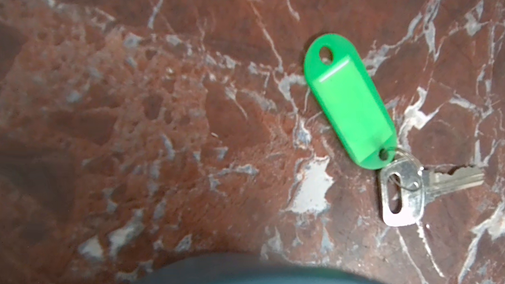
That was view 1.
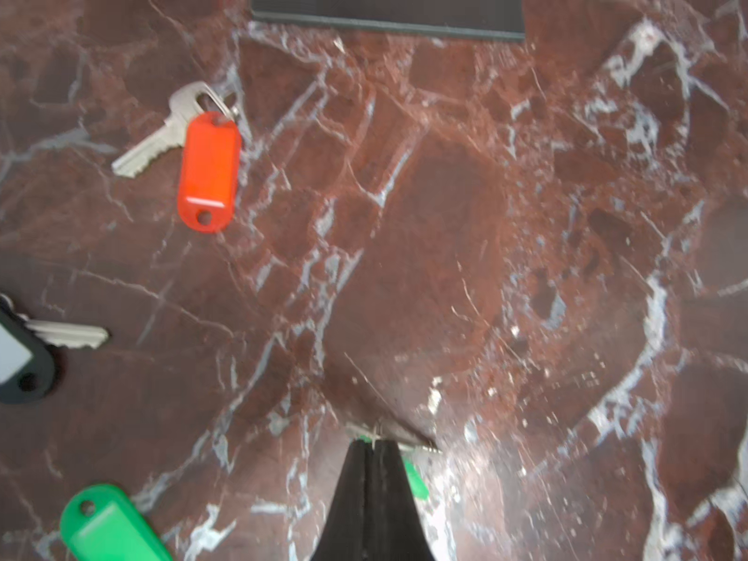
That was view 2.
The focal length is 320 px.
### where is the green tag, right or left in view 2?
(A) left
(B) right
A

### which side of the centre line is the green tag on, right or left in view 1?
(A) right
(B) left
A

